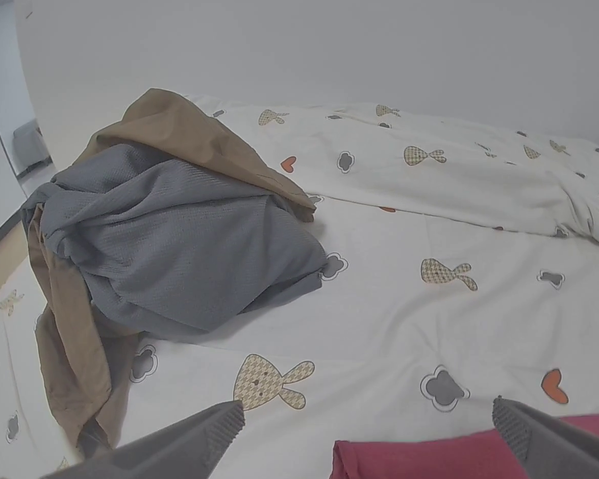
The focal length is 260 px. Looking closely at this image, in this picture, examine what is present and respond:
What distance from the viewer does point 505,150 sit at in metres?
0.547

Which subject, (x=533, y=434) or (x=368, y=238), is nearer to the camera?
(x=533, y=434)

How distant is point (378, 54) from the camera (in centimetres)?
72.7

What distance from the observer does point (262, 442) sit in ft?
0.650

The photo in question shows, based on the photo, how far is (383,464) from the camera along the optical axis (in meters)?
0.147

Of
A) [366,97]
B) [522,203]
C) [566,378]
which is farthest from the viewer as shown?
[366,97]

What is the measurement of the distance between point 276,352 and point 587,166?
99.5 centimetres

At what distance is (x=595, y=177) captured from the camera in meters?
0.458

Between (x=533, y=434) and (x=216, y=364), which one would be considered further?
(x=216, y=364)

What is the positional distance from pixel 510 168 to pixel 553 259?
0.185m

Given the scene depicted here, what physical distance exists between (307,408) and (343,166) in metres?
0.466

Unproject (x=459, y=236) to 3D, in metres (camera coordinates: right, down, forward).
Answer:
(0.260, -0.010, 0.383)

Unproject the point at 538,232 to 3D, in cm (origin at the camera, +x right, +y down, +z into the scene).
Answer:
(42.9, -2.6, 35.9)

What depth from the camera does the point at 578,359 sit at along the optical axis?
0.179 metres

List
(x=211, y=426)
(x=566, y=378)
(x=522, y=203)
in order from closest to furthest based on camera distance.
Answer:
1. (x=211, y=426)
2. (x=566, y=378)
3. (x=522, y=203)

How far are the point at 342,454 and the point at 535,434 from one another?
15.8 cm

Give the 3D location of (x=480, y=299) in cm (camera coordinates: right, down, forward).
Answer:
(22.8, 7.3, 27.8)

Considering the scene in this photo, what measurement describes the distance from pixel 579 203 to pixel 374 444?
541 mm

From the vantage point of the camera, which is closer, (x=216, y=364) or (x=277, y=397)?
(x=277, y=397)

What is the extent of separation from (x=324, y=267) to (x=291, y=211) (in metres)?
0.090

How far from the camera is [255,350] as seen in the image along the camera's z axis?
27.8 centimetres

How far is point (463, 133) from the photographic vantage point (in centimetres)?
63.1

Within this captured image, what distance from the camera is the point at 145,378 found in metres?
0.266
